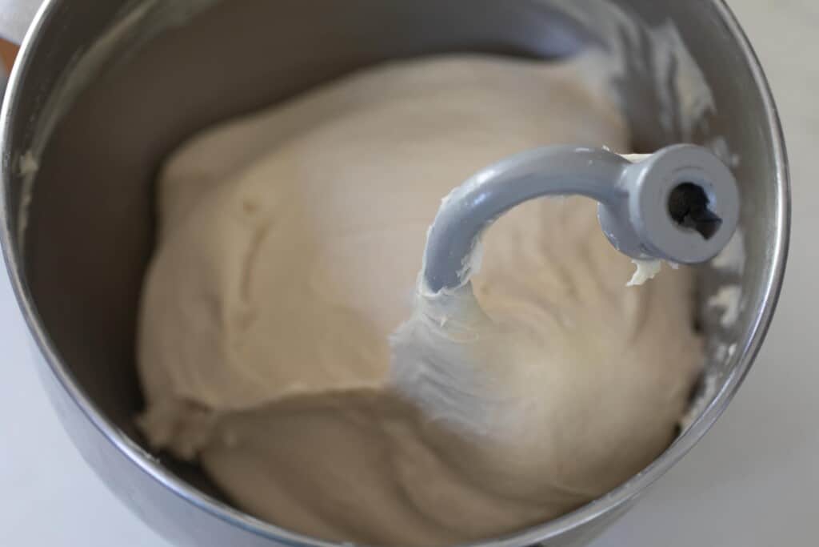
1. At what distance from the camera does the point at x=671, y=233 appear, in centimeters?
35.6 cm
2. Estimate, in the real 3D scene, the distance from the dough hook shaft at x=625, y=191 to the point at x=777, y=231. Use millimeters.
148 mm
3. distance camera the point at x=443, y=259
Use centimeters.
42.5 cm
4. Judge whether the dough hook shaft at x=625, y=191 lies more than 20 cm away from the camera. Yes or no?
Yes
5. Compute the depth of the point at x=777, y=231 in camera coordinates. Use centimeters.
48.8 cm
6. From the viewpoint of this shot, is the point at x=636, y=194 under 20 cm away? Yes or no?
No
